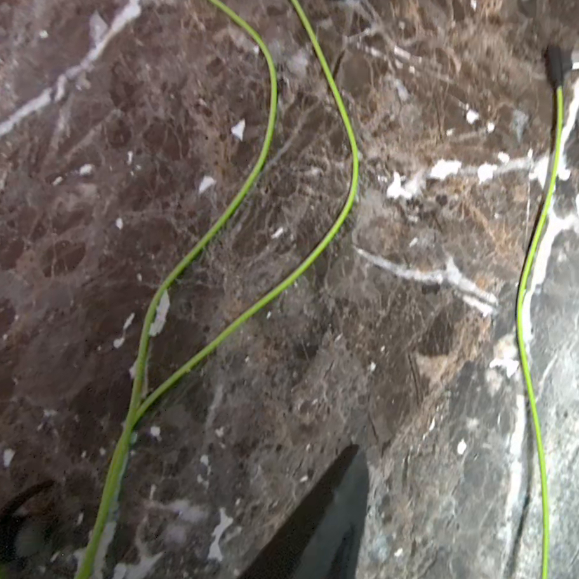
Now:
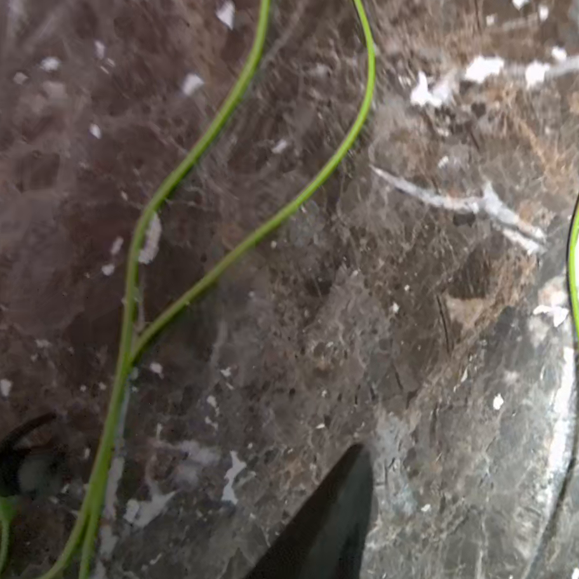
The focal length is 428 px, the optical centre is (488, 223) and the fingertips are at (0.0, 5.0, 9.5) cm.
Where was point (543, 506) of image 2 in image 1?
[504, 543]
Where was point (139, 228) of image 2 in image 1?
[152, 304]
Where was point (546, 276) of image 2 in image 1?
[499, 334]
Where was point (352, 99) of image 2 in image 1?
[339, 194]
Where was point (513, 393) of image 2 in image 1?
[475, 438]
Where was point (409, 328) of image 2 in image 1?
[384, 384]
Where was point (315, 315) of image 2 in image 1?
[303, 375]
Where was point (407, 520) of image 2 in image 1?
[381, 566]
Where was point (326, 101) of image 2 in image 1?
[318, 196]
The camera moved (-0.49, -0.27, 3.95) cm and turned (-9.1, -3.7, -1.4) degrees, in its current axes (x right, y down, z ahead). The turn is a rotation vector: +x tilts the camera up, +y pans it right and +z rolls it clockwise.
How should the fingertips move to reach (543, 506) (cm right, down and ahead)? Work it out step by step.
Match in image 1: (504, 543)
Lens distortion: small
Corrected for the turn = (504, 543) rotated by (9.1, 3.7, 1.4) degrees = (523, 449)
Shift in y = 449 − 506 = -57 px
Pixels from centre = 449 − 223 = 226 px
Depth = (focal length × move down − pixels from centre × move ahead) ÷ shift = (428 × (-0.27) − 226 × 3.95) ÷ (-57) = (-115.56 − 892.7) ÷ (-57) = -1008.26 ÷ (-57) = 17.7 cm
Right of the camera ≈ 2.3 cm
Down from the camera ≈ 11.0 cm
Offset = (right, down, depth) − fingertips = (2.3, 11.0, 17.7) − (0.0, 5.0, 9.5) = (2.3, 6.0, 8.2) cm
If I closed now, would that point be between the fingertips? no
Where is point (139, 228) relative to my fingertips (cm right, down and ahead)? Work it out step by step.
Match in image 1: (152, 304)
Lens distortion: small
Corrected for the turn = (152, 304) rotated by (9.1, 3.7, 1.4) degrees = (198, 226)
Shift in x = 198 − 139 = 59 px
Pixels from centre = 198 − 488 = -290 px
Depth = (focal length × move right − pixels from centre × move ahead) ÷ shift = (428 × (-0.49) − (-290) × 3.95) ÷ 59 = (-209.72 − (-1145.5)) ÷ 59 = 935.78 ÷ 59 = 15.9 cm
Right of the camera = (x − centre x) × depth ÷ focal length = (139 − 488) × 15.9 ÷ 428 = -13.0 cm
Down from the camera = (y − centre y) × depth ÷ focal length = (228 − 223) × 15.9 ÷ 428 = 0.2 cm
Offset = (right, down, depth) − fingertips = (-13.0, 0.2, 15.9) − (0.0, 5.0, 9.5) = (-13.0, -4.8, 6.4) cm
If I closed now, would that point be between the fingertips? no
